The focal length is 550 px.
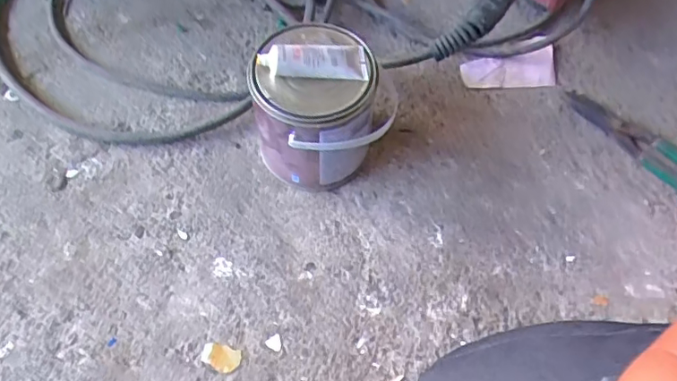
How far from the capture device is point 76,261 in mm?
728

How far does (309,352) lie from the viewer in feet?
2.223

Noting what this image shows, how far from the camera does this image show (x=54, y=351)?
2.210 ft

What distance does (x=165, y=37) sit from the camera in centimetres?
88.9

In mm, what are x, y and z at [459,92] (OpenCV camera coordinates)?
(191, -154, 864)

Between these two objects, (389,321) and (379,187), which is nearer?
(389,321)

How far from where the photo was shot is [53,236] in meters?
0.742

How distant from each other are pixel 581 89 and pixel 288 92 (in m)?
0.524

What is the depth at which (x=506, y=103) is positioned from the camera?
33.95 inches

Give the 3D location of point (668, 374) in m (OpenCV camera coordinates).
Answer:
(0.154, 0.086, 0.255)

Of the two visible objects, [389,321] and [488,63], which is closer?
[389,321]

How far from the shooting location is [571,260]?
2.434 feet

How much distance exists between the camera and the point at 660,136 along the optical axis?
839 mm

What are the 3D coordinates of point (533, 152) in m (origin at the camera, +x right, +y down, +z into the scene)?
(0.295, -0.058, 0.830)

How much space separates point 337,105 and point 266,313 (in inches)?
10.93

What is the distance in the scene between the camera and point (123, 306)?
2.300 ft

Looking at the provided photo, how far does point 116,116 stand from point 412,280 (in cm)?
50.1

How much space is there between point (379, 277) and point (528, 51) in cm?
46.2

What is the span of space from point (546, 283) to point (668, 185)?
0.254 metres

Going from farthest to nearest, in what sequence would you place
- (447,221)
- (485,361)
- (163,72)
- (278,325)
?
(163,72), (447,221), (278,325), (485,361)

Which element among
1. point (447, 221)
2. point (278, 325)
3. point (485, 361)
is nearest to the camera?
point (485, 361)

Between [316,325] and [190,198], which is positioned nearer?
[316,325]

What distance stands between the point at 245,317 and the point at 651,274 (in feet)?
1.793
